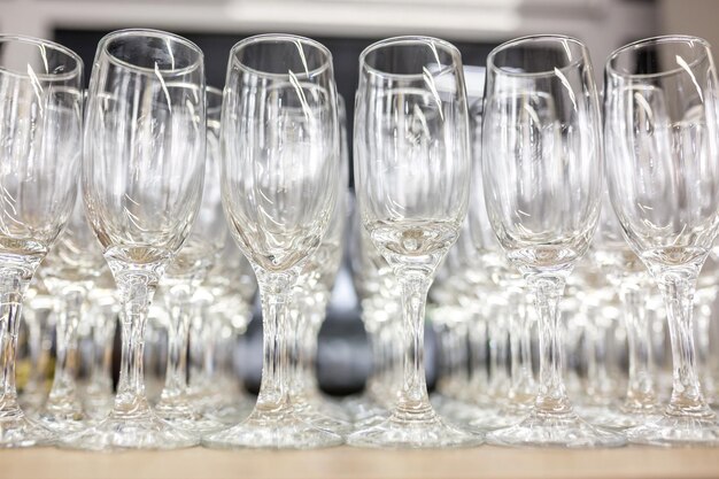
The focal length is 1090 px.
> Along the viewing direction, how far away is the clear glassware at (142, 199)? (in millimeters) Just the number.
486
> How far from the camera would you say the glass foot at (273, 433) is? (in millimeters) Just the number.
454
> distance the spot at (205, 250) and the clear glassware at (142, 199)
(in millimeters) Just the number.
121
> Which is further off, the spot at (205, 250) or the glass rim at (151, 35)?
spot at (205, 250)
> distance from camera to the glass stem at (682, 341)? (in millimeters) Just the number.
502
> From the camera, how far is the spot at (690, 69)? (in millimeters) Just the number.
531
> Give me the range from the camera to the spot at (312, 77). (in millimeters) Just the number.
514
